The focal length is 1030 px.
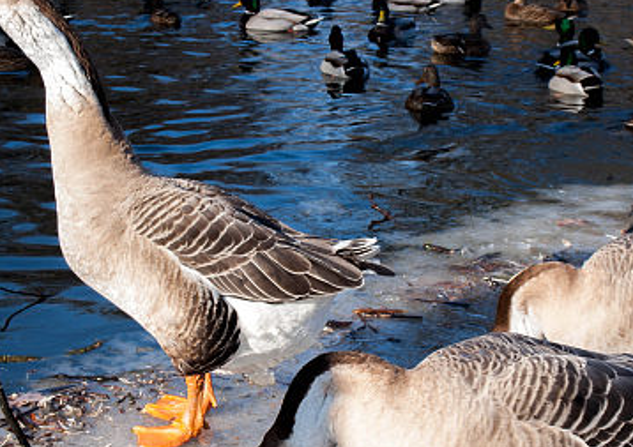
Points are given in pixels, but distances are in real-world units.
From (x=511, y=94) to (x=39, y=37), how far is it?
467 inches

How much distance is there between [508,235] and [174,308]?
4.24 m

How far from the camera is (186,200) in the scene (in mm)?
5390

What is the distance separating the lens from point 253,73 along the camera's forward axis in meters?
17.3

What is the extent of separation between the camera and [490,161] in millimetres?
11981

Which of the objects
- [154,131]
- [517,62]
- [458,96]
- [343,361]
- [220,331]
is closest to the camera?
[343,361]

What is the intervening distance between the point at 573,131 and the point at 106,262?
968 centimetres

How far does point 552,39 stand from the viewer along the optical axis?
21.6 meters

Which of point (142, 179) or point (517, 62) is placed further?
point (517, 62)

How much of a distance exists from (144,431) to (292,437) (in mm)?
1736

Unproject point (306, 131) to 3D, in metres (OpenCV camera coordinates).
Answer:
(-0.13, -1.20, 13.53)

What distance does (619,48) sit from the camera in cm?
2050

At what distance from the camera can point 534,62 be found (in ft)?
63.0

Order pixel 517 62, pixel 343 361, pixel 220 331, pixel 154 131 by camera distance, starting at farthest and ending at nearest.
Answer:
pixel 517 62
pixel 154 131
pixel 220 331
pixel 343 361

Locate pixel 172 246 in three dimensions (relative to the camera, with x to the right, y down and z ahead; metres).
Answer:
(-0.72, 0.12, 5.17)

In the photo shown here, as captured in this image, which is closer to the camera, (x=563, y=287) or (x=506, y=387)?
(x=506, y=387)

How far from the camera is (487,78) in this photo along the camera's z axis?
57.4 feet

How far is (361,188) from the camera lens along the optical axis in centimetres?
1079

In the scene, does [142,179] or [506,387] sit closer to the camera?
[506,387]

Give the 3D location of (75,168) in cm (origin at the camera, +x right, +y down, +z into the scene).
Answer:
(-127, -29, 544)

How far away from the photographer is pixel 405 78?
689 inches

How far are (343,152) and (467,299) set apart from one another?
18.0 feet

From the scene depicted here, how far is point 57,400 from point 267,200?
4.88 metres
